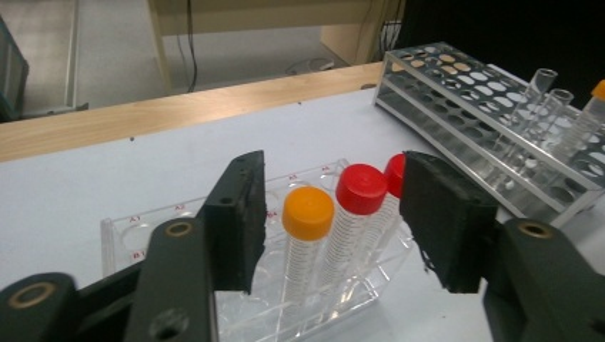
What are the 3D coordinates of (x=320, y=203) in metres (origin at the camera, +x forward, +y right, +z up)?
(0.125, 0.007, -0.013)

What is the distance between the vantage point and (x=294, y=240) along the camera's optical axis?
0.130m

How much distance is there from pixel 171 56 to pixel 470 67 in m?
1.819

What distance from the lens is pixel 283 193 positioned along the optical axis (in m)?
0.197

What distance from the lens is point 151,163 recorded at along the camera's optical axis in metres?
0.299

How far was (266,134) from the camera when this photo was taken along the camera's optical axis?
34.8 cm

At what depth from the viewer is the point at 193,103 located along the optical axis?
41.4 cm

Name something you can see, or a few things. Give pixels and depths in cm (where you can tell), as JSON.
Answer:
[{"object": "orange-capped tube", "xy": [307, 235], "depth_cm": 12.3}, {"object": "clear acrylic rack", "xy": [143, 228]}]

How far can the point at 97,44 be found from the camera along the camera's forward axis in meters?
1.952

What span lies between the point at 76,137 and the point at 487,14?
129.0 cm

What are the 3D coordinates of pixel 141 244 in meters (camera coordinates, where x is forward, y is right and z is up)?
(0.161, -0.084, -0.038)

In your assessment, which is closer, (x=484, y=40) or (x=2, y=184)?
(x=2, y=184)

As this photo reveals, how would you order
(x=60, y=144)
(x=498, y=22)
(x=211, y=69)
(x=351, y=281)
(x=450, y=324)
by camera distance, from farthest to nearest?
(x=211, y=69) > (x=498, y=22) > (x=60, y=144) > (x=450, y=324) > (x=351, y=281)

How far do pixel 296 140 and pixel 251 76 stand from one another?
1.611 metres

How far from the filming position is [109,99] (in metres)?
1.546

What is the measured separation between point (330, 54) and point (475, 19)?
1.163 meters

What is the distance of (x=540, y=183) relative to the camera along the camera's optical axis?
0.265 m

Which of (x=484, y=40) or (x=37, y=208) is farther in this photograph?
(x=484, y=40)
